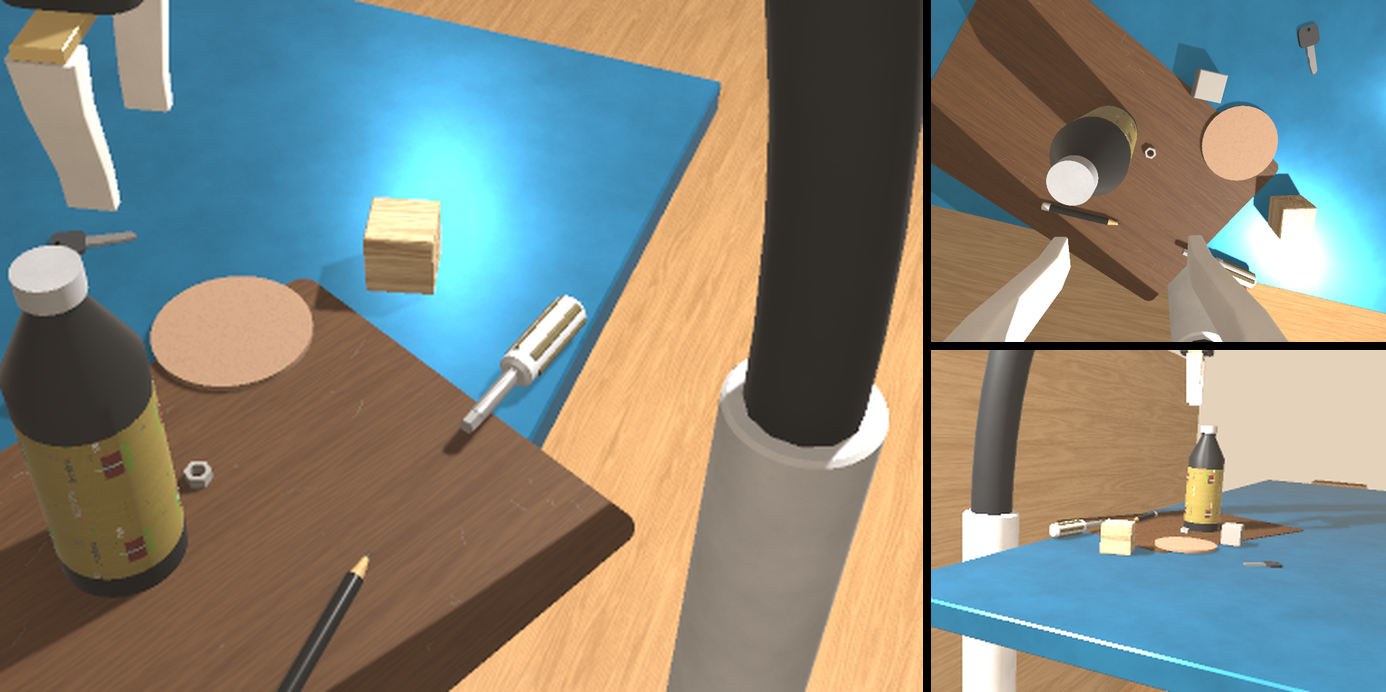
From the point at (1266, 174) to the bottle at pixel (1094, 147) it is 0.256m.
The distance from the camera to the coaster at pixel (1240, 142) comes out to 0.361m.
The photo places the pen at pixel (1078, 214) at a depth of 0.381m.
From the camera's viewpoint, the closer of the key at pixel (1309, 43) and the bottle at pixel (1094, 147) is the bottle.
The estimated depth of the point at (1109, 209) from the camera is 0.390m.
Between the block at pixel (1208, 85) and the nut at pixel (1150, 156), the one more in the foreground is the block.
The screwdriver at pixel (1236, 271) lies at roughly 0.401m from the camera.
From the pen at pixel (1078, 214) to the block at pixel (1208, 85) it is 0.230m.
